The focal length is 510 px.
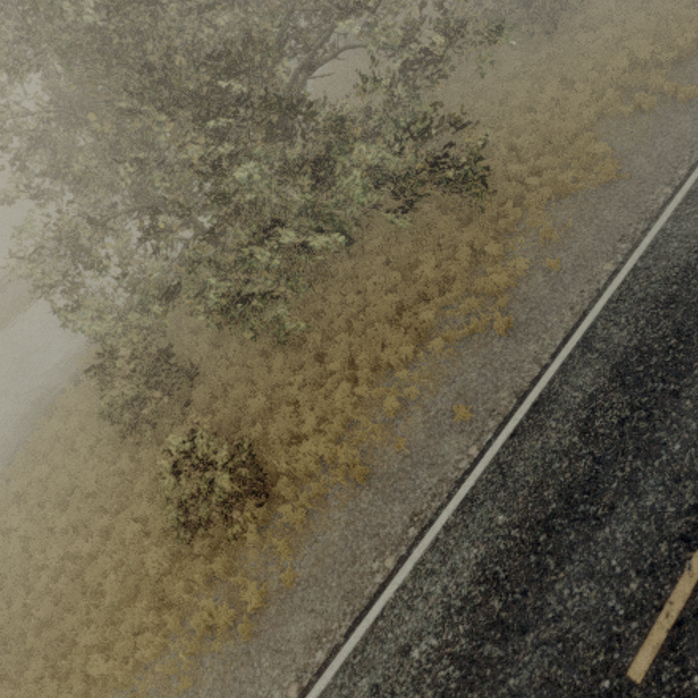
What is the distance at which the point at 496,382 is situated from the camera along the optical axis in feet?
40.9

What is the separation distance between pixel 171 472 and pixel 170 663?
3.90m

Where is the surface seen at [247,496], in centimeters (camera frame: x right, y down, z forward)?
(-275, 385, 1329)

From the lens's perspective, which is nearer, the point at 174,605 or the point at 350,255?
the point at 174,605

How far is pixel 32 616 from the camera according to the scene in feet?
42.8

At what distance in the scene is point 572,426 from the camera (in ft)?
35.8

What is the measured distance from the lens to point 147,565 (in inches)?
486

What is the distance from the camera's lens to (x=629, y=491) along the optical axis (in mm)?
9754

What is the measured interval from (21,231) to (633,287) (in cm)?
1592

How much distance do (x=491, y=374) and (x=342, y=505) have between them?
15.4ft

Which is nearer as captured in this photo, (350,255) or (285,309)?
(285,309)

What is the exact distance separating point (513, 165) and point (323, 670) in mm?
14899

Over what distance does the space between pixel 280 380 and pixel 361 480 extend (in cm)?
434

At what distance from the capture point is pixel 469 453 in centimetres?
1158

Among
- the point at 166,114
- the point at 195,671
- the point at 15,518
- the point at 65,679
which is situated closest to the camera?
the point at 166,114

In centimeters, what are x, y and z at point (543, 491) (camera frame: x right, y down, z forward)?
(359, 267, 1031)

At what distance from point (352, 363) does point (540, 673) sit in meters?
8.36

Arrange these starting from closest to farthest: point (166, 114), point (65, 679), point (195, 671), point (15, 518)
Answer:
point (166, 114), point (195, 671), point (65, 679), point (15, 518)

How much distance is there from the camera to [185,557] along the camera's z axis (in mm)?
12765

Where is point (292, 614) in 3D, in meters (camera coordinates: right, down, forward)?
(-1.26, 5.50, 10.74)

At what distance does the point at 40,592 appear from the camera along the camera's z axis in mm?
13597

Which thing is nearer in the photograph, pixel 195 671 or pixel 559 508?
pixel 559 508

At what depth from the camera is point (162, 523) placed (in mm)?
13337
